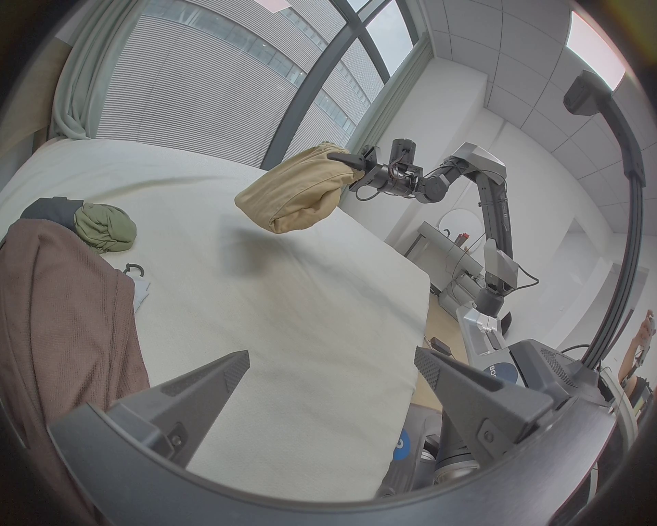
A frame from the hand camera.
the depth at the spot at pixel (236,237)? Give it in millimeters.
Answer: 384 millimeters.
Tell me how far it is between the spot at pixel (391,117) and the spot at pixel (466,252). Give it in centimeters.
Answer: 202.1 centimeters.
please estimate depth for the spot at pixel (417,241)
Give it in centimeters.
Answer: 241.4 centimeters.
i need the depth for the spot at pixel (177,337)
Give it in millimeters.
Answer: 164 millimeters.
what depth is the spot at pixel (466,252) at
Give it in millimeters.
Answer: 2089 millimeters.
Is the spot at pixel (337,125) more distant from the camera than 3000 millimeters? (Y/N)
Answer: N.
